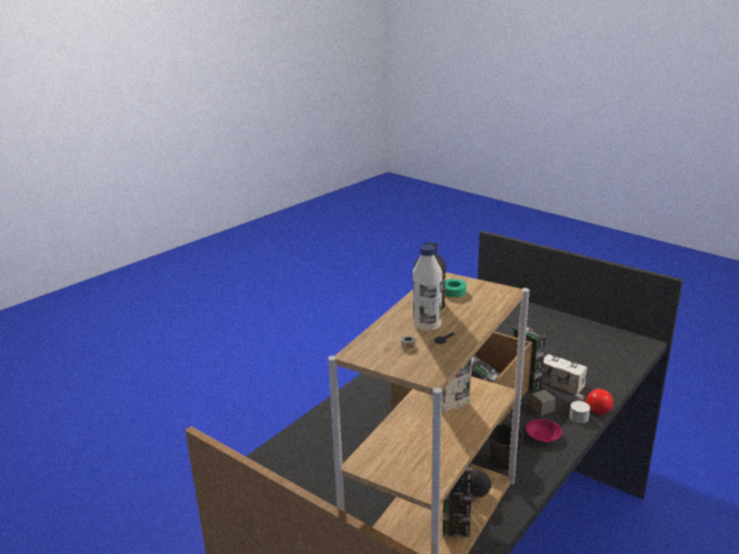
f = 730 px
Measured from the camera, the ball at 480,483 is one hundred seventy-nine centimetres away.
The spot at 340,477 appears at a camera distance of one hundred fifty-two centimetres.
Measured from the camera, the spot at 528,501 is one hundred eighty-two centimetres away.
